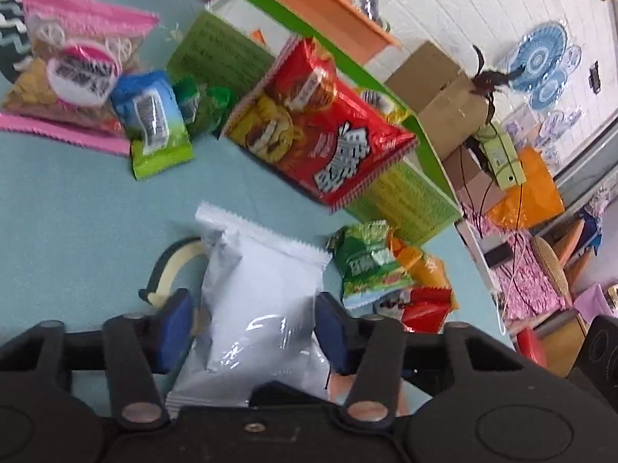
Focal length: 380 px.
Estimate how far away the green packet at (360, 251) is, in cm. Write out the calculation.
Real span: about 5.4 cm
Edge pixels: (350, 225), (380, 298)
Apparent span = sqrt((380 - 350)^2 + (298 - 225)^2) = 79 px
Depth = focal length * real span / apparent span = 380 * 5.4 / 79 = 26.0 cm
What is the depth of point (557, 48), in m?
0.931
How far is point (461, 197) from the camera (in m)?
0.994
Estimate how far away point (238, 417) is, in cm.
6.1
